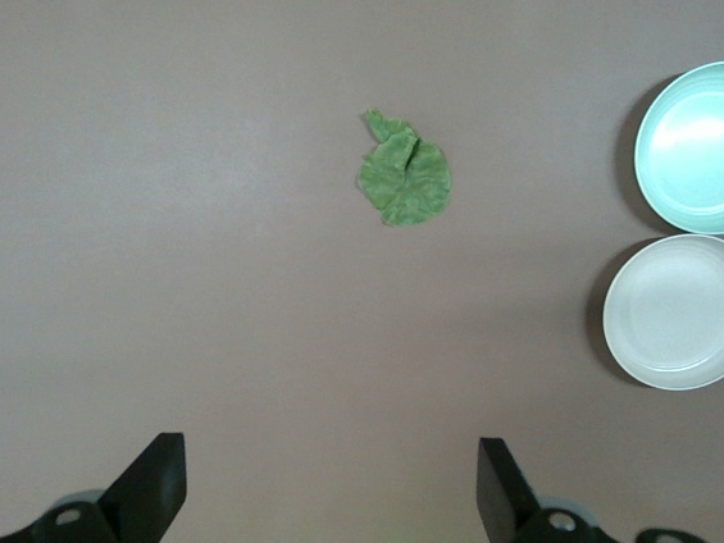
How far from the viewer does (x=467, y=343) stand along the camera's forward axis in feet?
2.111

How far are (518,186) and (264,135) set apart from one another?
31.9cm

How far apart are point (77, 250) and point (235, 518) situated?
1.383 feet

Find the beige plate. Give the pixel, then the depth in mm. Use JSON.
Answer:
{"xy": [683, 311], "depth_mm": 622}

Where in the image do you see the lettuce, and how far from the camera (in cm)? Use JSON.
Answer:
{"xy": [405, 173], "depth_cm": 60.7}

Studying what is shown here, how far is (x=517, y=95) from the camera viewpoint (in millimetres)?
596

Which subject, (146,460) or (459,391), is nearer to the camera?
(146,460)

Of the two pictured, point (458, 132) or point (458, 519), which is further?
point (458, 519)

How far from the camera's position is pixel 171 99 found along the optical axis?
1.994 feet

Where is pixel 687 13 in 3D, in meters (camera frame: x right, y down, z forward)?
(0.382, -0.303, 0.577)

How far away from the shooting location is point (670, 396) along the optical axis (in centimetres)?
64.6

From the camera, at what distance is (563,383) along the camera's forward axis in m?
0.648

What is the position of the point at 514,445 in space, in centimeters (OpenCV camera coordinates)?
(20.5, 23.3, 66.2)

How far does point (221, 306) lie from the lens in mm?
646

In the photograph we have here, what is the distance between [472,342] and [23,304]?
592 mm

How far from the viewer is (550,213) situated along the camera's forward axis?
616 millimetres

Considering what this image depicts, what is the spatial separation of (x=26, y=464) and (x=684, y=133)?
37.95 inches

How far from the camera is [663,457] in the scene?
0.659 metres

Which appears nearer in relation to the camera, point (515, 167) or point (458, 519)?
point (515, 167)
